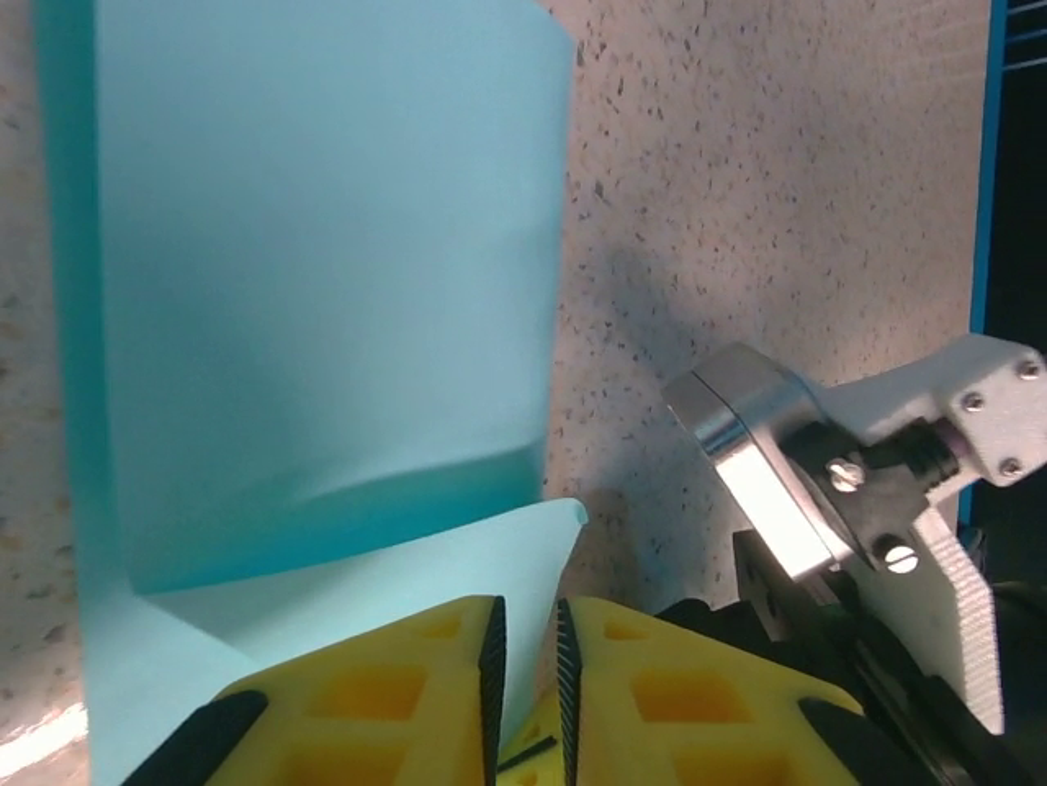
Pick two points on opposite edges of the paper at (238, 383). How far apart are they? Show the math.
Physical size ≈ 9.8 cm
Opposite edges: (65, 393), (548, 366)
Apparent size = √((548 − 65)² + (393 − 366)²) = 484 px
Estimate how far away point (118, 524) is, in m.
0.097
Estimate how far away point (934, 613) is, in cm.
12.2
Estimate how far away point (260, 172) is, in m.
0.106
